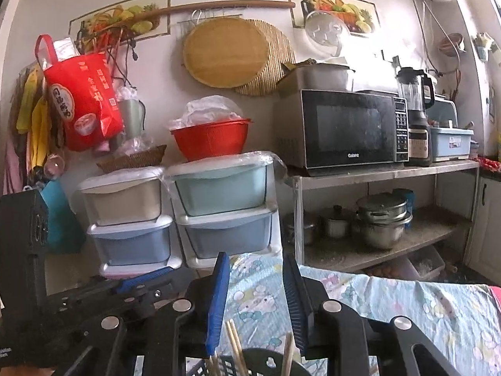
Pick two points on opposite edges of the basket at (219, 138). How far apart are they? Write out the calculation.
Real size ≈ 23.6 cm
Opposite edges: (177, 145), (247, 134)
Apparent size = √((247 − 177)² + (145 − 134)²) = 71 px
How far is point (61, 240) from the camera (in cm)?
85.4
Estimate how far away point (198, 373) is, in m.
0.230
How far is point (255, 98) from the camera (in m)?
0.995
